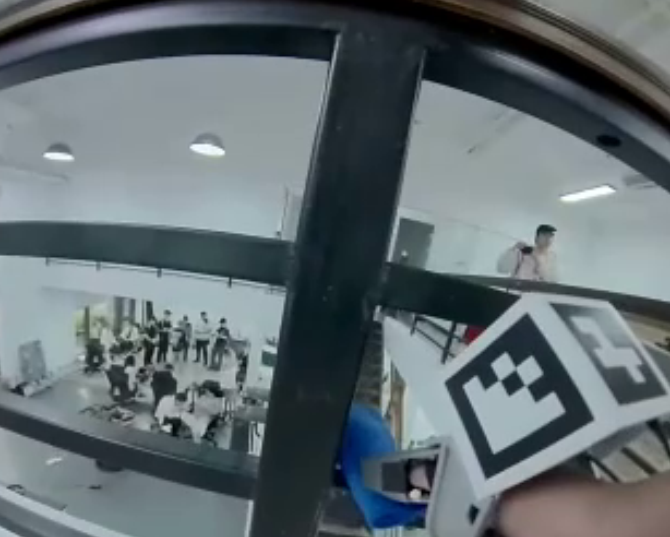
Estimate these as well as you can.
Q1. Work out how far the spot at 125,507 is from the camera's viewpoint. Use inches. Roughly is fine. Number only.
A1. 123

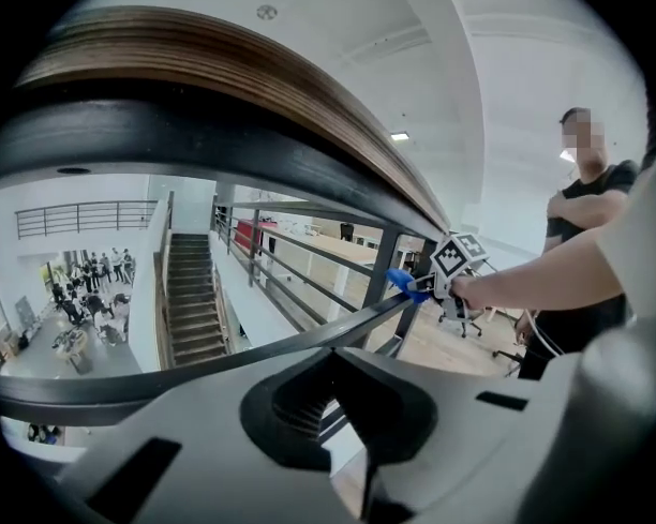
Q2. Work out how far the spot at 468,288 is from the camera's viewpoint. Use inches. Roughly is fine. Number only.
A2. 10

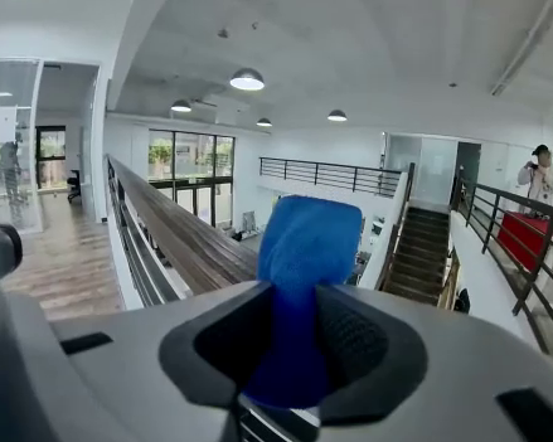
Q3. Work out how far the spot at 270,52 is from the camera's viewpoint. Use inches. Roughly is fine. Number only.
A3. 128

